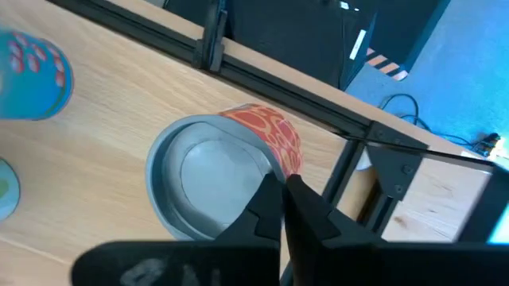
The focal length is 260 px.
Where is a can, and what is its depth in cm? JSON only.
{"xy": [215, 154], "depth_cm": 11.7}
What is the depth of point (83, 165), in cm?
21.6
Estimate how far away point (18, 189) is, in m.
0.21
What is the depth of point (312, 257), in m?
0.07
